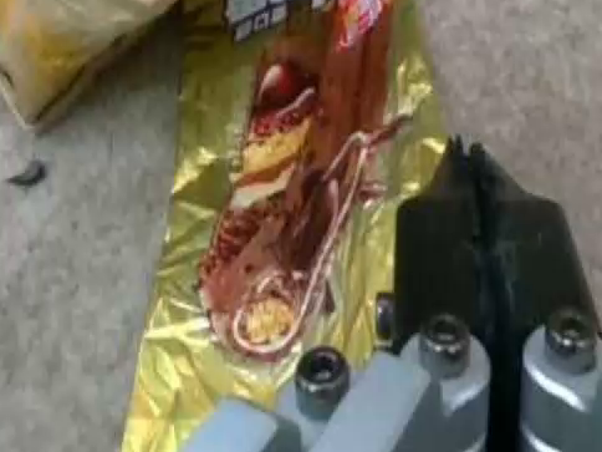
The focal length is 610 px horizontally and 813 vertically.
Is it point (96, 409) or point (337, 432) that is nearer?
point (337, 432)

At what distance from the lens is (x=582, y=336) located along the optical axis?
0.289 ft

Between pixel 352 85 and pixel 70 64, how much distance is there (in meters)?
0.080

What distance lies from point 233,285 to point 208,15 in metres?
0.078

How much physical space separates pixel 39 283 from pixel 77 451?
0.043 m

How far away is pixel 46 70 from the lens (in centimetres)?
18.9

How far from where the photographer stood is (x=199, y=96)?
193 millimetres

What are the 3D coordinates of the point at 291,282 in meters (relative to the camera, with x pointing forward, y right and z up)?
(0.153, -0.002, -0.010)

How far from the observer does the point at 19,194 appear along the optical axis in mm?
205

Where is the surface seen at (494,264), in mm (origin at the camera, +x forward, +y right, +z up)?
(107, 35, -5)

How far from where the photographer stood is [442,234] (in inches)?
4.36

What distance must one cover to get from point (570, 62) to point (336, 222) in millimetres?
74

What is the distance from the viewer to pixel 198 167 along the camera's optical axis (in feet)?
0.600

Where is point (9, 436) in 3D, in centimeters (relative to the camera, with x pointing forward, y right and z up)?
(17.5, -7.4, -4.0)

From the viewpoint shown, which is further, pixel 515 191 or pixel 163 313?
pixel 163 313

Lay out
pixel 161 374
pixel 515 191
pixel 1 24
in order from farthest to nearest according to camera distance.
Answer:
1. pixel 1 24
2. pixel 161 374
3. pixel 515 191

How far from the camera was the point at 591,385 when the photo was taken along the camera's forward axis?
0.280ft

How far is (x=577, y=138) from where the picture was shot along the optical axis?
15.0 cm

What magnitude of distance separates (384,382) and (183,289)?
0.095m

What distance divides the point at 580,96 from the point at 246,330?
9.9cm

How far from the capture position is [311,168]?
0.538 feet

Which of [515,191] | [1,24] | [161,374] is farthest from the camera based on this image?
[1,24]

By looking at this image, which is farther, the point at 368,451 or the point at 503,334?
the point at 503,334
